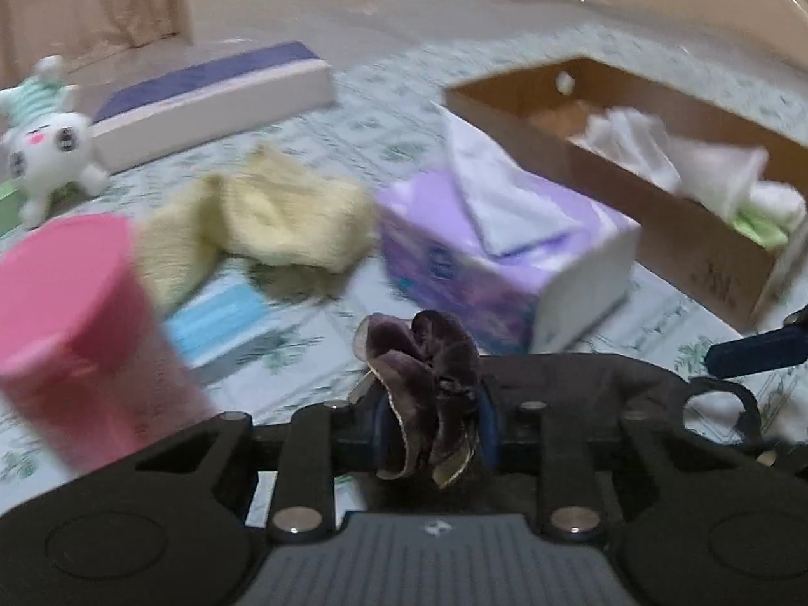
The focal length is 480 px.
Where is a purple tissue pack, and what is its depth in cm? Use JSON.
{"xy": [501, 261], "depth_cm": 22.8}
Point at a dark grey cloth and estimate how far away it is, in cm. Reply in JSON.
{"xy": [424, 407], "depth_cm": 12.6}
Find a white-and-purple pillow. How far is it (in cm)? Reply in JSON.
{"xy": [215, 102], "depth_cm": 51.8}
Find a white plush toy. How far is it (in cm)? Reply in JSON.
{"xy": [49, 146], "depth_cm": 39.1}
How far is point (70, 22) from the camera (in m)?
1.310
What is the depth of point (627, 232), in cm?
24.9
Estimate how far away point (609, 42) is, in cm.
89.7
